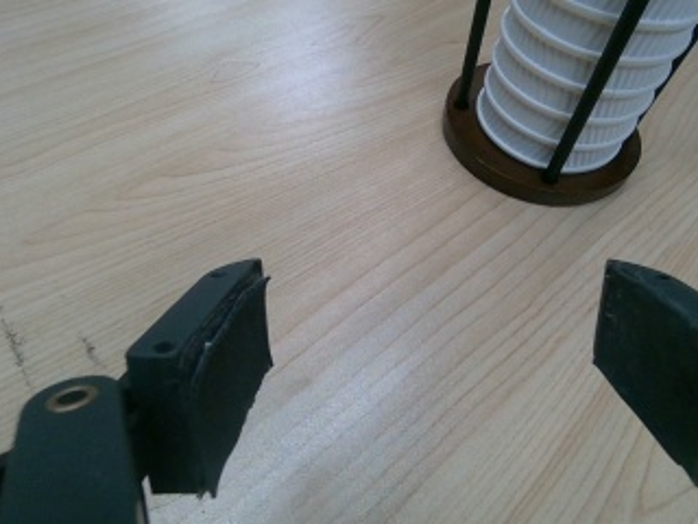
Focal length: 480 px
What is the distance between the camera and pixel (648, 304)?
Around 0.077 metres
quick check: pixel (136, 374) or pixel (417, 378) closer to cam?
Pixel (136, 374)
Tell me the distance from the viewpoint to pixel (332, 459).
Around 0.162 metres
Can you tell if pixel (169, 147) is closer to the camera than pixel (330, 346)?
No
please estimate depth for pixel (40, 195)
Around 0.221 metres
